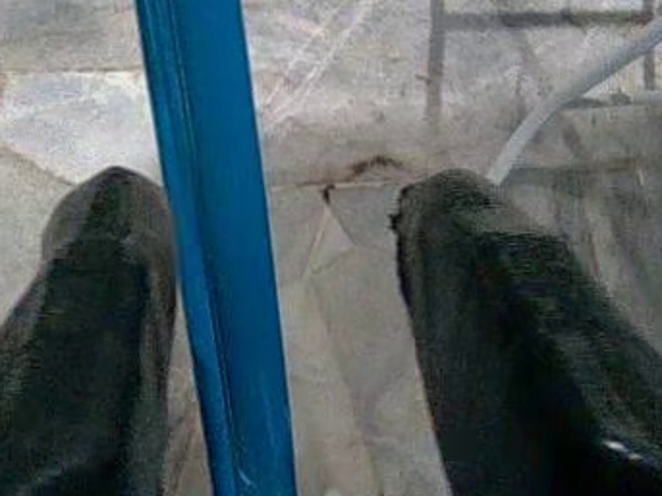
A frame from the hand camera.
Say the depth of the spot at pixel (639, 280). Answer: The distance between the camera and the spot at pixel (639, 280) comes out to 45.1 inches.
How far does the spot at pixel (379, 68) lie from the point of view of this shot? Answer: The range from the camera to the spot at pixel (379, 68) is 36.6 inches.
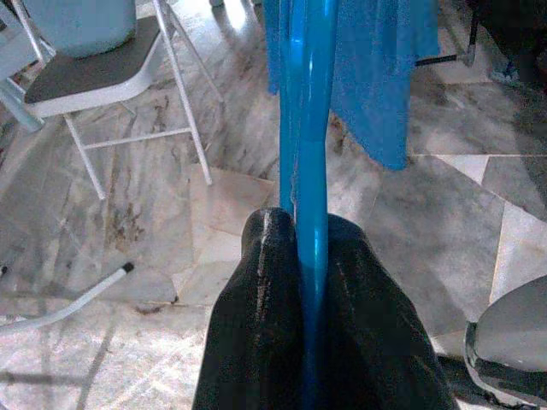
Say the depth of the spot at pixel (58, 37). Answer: The distance between the camera and the spot at pixel (58, 37) comes out to 34.5 inches.
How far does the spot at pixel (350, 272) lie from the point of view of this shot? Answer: The range from the camera to the spot at pixel (350, 272) is 2.6 inches.
